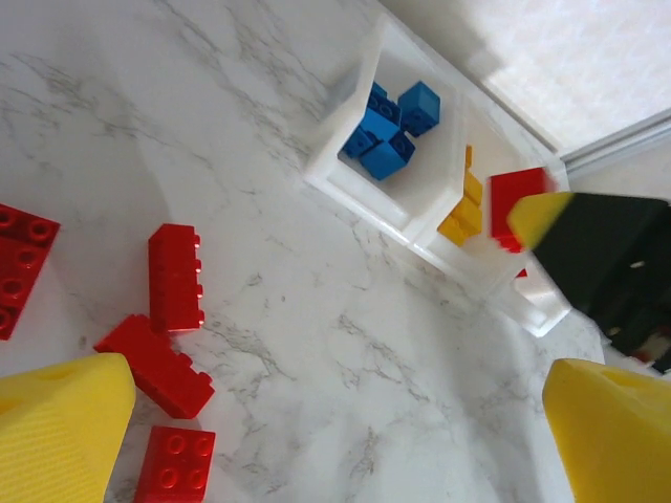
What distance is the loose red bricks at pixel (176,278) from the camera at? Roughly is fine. 24 centimetres
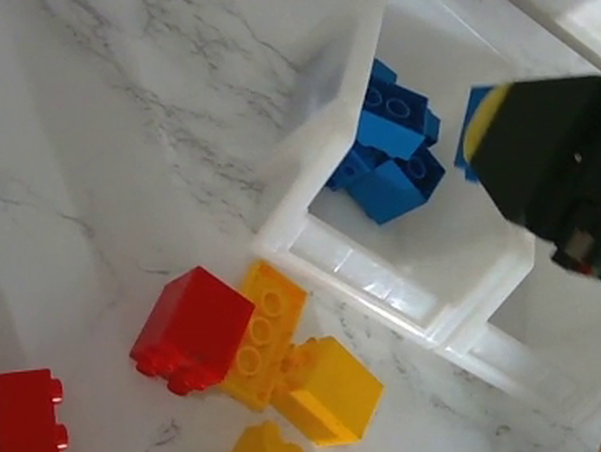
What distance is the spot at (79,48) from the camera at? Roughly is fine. 30 centimetres
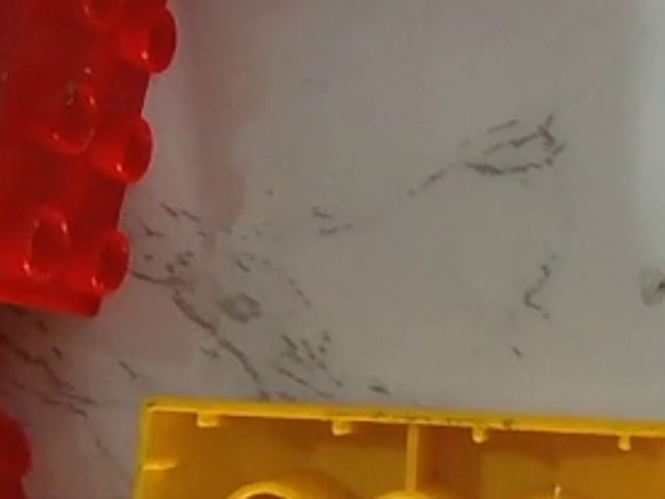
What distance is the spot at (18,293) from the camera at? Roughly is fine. 12 centimetres
